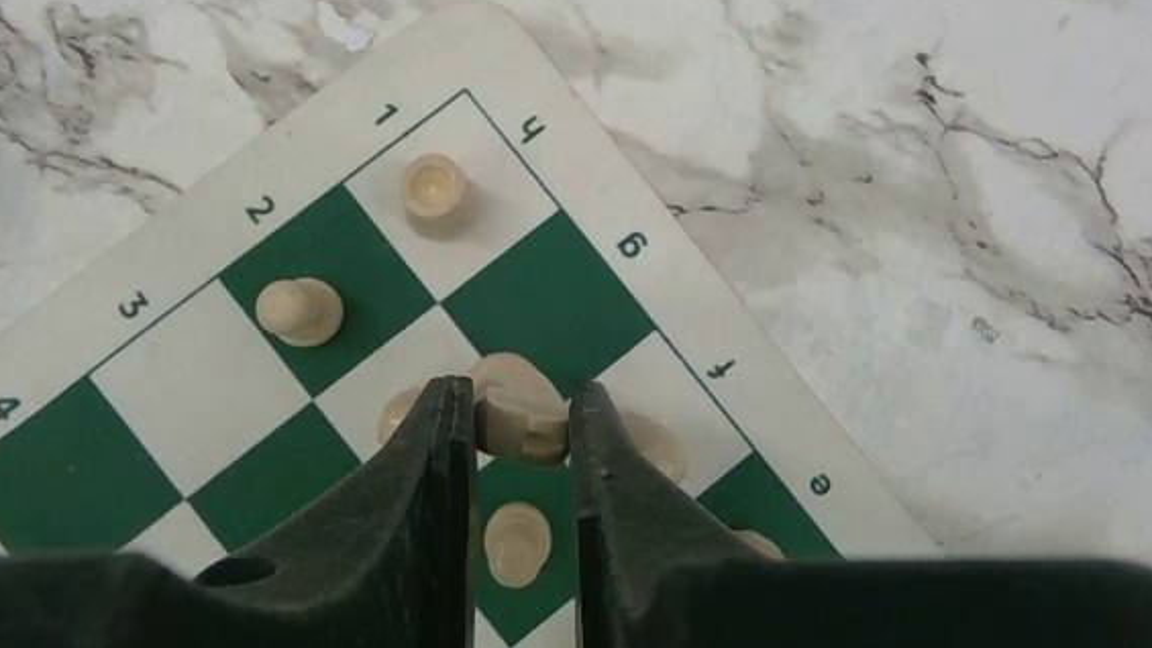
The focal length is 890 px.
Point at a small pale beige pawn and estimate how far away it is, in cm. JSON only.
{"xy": [296, 306], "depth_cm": 18.5}
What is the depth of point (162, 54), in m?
0.214
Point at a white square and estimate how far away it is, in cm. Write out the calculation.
Position in the image: (200, 388)
Endpoints: (153, 327), (248, 448)
Apparent span = √((248 - 153)² + (448 - 327)²) = 154 px
Real span ≈ 3.6 cm
Depth = focal length · real span / apparent span = 890 · 3.6 / 154 = 20.8 cm
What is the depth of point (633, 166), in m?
0.217
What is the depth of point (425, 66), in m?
0.216
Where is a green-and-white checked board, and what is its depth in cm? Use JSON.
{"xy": [141, 428], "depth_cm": 20.5}
